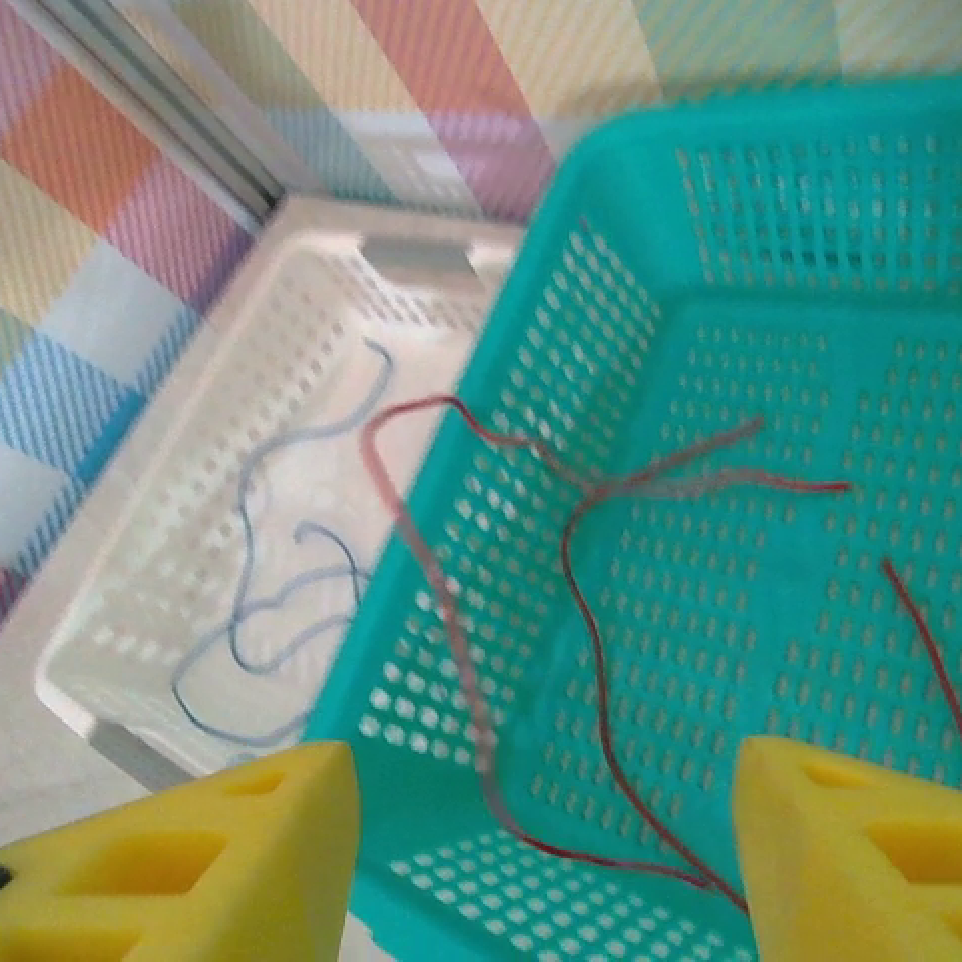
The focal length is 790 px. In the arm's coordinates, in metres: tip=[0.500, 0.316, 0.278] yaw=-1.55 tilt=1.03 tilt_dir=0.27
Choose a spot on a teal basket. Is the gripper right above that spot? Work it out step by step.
Teal basket: at (924, 275)
Spot straight below the gripper: (795, 881)
Offset right in the image ≈ 0.099 m
Offset up in the image ≈ 0.241 m
Image right, in the arm's axes = (cos(yaw), sin(yaw)) = (cos(-1.55), sin(-1.55)) = (0.021, -1.000)
Image up, in the arm's axes = (-sin(yaw), cos(yaw)) = (1.000, 0.021)
Move = offset right × image right + offset up × image up = 0.099 × (0.021, -1.000) + 0.241 × (1.000, 0.021) = (0.243, -0.094) m
Goal = tip + move = (0.500, 0.316) + (0.243, -0.094) = (0.743, 0.222) m
Length of the move = √(0.243² + (-0.094)²) = 0.261 m
Lined up (within 0.02 m)? 0.261 ≥ 0.02, so no
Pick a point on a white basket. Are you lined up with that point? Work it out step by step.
White basket: at (341, 281)
Spot straight below the gripper: (795, 881)
Offset right in the image ≈ -0.212 m
Offset up in the image ≈ 0.335 m
Image right, in the arm's axes = (cos(yaw), sin(yaw)) = (cos(-1.55), sin(-1.55)) = (0.021, -1.000)
Image up, in the arm's axes = (-sin(yaw), cos(yaw)) = (1.000, 0.021)
Move = offset right × image right + offset up × image up = -0.212 × (0.021, -1.000) + 0.335 × (1.000, 0.021) = (0.331, 0.219) m
Goal = tip + move = (0.500, 0.316) + (0.331, 0.219) = (0.831, 0.535) m
Length of the move = √(0.331² + 0.219²) = 0.397 m
Lined up (within 0.02 m)? 0.397 ≥ 0.02, so no
